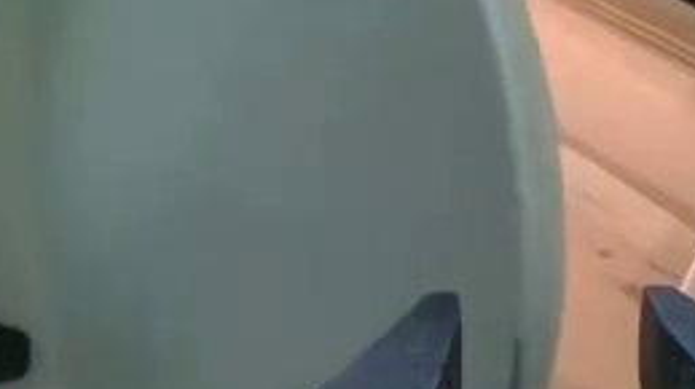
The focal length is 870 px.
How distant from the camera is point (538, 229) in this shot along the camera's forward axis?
0.118m

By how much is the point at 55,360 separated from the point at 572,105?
0.277 m

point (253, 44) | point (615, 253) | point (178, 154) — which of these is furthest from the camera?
point (615, 253)

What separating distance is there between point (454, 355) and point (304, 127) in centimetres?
8.8

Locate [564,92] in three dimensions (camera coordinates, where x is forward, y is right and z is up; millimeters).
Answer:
(428, 110, 51)

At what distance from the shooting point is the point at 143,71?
210mm

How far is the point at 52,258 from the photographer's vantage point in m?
0.243

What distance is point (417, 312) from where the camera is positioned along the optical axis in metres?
0.096

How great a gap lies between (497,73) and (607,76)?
323 mm

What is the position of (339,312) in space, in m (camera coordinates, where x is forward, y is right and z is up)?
(0.164, -0.001, -0.022)

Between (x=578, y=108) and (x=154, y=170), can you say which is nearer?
(x=154, y=170)

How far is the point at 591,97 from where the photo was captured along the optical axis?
16.61 inches

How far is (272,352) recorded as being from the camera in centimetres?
18.3

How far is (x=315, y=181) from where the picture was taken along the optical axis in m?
0.167

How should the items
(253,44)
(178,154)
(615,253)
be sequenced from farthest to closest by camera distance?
(615,253) → (178,154) → (253,44)

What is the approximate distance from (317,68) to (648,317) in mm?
87

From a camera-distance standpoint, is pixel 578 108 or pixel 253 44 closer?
pixel 253 44

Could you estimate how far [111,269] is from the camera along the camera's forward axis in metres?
0.229

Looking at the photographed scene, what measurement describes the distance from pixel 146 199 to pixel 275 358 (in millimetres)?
57

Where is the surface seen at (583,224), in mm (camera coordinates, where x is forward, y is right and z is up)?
(404, 113, -14)

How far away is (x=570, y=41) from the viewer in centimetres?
43.5
